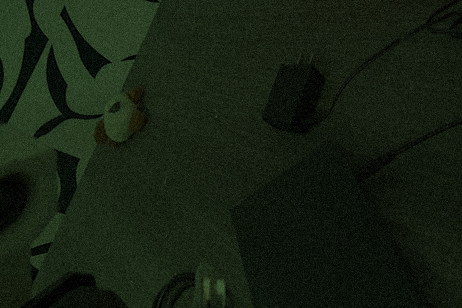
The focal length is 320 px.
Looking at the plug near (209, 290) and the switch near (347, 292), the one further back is the switch.
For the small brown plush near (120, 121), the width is 66 mm.
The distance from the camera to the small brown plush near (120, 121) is 477 mm.
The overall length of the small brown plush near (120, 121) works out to 98 mm.
